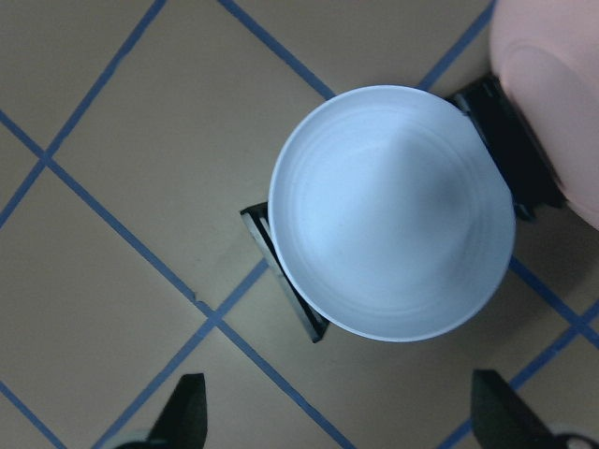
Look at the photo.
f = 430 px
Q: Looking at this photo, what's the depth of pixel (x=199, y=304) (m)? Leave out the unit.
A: 0.436
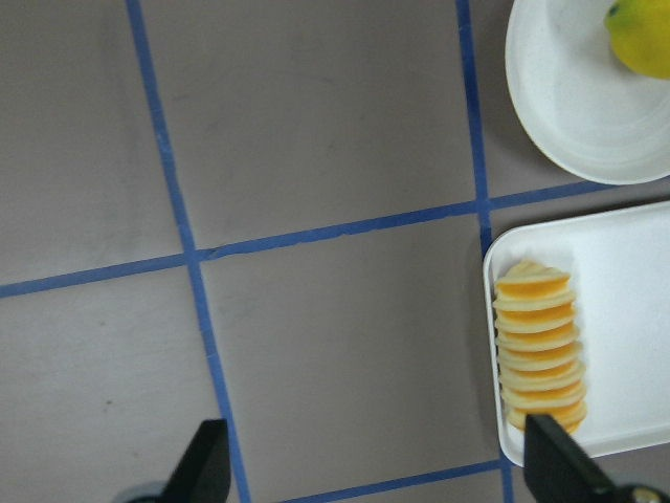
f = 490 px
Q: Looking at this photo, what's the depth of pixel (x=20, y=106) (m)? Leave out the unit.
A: 0.357
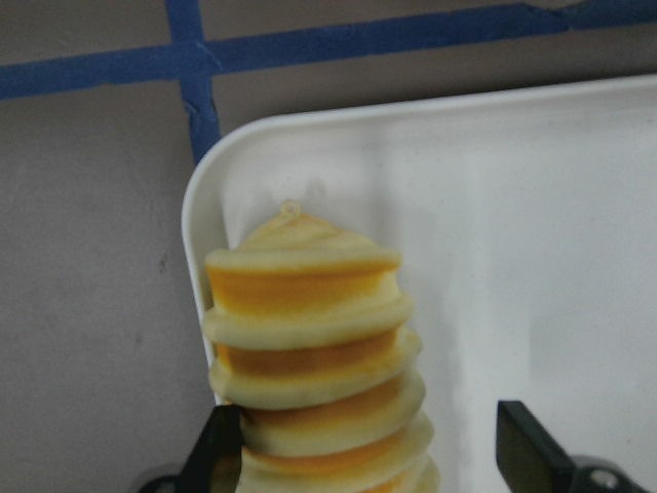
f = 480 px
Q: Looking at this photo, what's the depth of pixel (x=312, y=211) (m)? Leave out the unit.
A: 0.160
